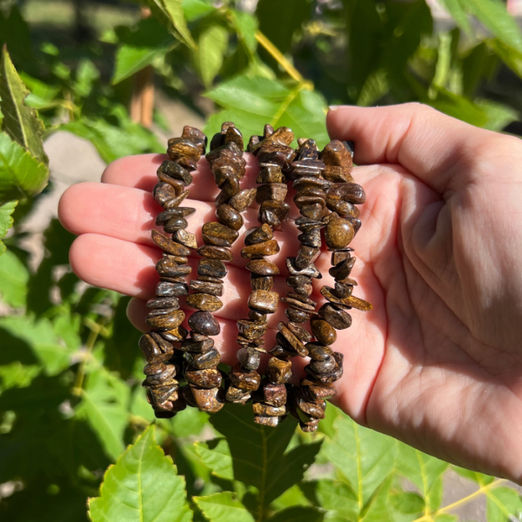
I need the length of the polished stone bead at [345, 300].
1.5 cm

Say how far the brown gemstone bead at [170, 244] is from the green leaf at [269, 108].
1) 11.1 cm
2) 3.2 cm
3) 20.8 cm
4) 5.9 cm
4

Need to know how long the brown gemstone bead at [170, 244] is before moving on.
1.2 cm

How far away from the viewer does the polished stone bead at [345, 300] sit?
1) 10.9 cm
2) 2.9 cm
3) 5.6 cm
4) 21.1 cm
4

